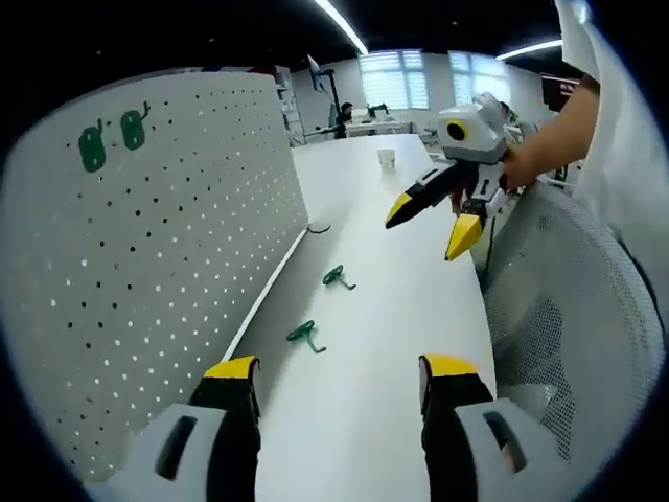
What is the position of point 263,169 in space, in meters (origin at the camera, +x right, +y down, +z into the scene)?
(-0.128, -0.148, 0.349)

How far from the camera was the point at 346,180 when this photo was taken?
770 mm

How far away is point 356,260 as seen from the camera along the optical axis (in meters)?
0.398

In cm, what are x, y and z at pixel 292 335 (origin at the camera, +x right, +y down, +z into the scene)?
(-6.0, 10.6, 27.6)

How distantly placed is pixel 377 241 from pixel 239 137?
0.316m

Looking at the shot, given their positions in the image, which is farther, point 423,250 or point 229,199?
point 423,250

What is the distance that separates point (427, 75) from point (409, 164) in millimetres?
5481

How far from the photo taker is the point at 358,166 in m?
0.898

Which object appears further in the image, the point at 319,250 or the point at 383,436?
the point at 319,250

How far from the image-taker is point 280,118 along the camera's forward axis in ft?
1.238

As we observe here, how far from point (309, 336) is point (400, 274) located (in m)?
0.173

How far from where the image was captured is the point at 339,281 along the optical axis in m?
0.364

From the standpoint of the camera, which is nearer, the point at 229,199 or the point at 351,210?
the point at 229,199

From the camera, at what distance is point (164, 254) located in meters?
0.183

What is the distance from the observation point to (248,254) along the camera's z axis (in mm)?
326

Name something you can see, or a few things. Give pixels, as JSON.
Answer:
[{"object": "mesh chair", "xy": [570, 303]}]

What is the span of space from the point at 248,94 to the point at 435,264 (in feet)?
1.411

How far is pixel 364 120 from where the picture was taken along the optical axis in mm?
3259
